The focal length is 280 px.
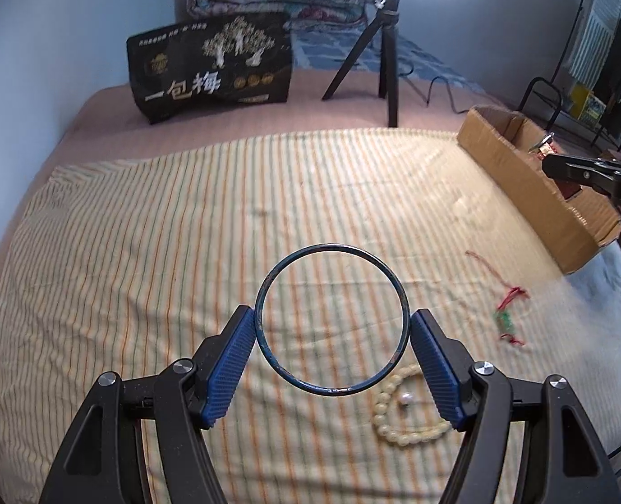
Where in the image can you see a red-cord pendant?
(506, 321)

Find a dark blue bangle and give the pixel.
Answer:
[285, 267]

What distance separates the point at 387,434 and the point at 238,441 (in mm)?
93

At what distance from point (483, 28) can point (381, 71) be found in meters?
1.727

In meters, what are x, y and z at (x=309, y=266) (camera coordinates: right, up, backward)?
(-0.001, -0.011, -0.214)

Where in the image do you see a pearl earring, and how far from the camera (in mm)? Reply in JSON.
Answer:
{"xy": [405, 400], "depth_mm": 159}

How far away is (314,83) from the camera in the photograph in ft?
1.452

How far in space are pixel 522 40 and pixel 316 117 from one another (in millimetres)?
2153

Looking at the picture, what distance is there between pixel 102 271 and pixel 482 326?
32.3 cm

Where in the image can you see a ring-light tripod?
(386,56)

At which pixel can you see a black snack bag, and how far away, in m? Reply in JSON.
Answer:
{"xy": [213, 74], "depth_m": 0.303}

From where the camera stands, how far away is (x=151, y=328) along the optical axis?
0.574ft

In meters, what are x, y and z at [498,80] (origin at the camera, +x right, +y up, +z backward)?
(1.404, 1.295, -1.443)

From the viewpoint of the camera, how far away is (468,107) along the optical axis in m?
0.462

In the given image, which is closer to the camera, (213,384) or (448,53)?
(213,384)

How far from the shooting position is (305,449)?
140 millimetres

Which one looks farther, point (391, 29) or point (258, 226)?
point (391, 29)

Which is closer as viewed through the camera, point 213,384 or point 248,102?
point 213,384

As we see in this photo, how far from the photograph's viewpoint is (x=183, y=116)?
1.123 feet

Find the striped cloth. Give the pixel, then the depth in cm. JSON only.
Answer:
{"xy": [149, 272], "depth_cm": 19.9}

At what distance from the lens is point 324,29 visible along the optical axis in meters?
0.855

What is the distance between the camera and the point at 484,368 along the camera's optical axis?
7.0cm

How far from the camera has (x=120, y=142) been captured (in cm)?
30.2
